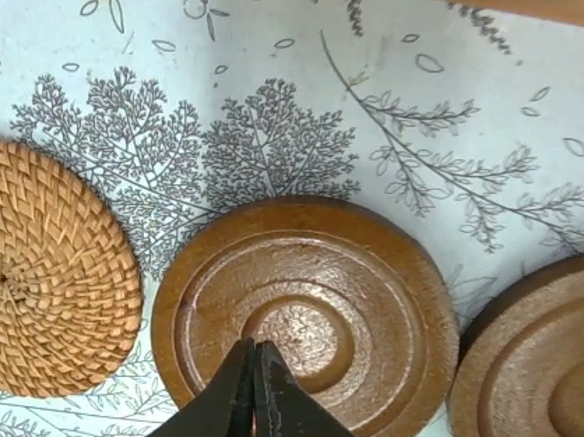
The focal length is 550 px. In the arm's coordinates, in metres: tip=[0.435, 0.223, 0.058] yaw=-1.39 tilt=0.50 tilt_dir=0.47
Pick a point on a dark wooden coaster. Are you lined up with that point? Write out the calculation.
Dark wooden coaster: at (316, 277)
Spot straight below the gripper: (276, 289)
Error right in the image ≈ 0.013 m
Error up in the image ≈ 0.006 m
Image right, in the arm's axes = (cos(yaw), sin(yaw)) = (cos(-1.39), sin(-1.39)) = (0.180, -0.984)
Image up, in the arm's axes = (-sin(yaw), cos(yaw)) = (0.984, 0.180)
Move = error right * image right + error up * image up = 0.013 * (0.180, -0.984) + 0.006 * (0.984, 0.180) = (0.008, -0.012) m
Target = tip + move = (0.435, 0.223) + (0.008, -0.012) = (0.443, 0.211) m
Length of the move = sqrt(0.008^2 + (-0.012)^2) = 0.014 m
Lined up (within 0.02 m)? 0.014 < 0.02, so yes
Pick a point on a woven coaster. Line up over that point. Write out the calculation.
Woven coaster: at (11, 270)
Spot straight below the gripper: (276, 289)
Error right in the image ≈ -0.102 m
Error up in the image ≈ 0.000 m
Image right, in the arm's axes = (cos(yaw), sin(yaw)) = (cos(-1.39), sin(-1.39)) = (0.180, -0.984)
Image up, in the arm's axes = (-sin(yaw), cos(yaw)) = (0.984, 0.180)
Move = error right * image right + error up * image up = -0.102 * (0.180, -0.984) + 0.000 * (0.984, 0.180) = (-0.018, 0.100) m
Target = tip + move = (0.435, 0.223) + (-0.018, 0.100) = (0.417, 0.323) m
Length of the move = sqrt((-0.018)^2 + 0.100^2) = 0.102 m
Lined up to begin with (within 0.02 m)? 0.102 >= 0.02, so no
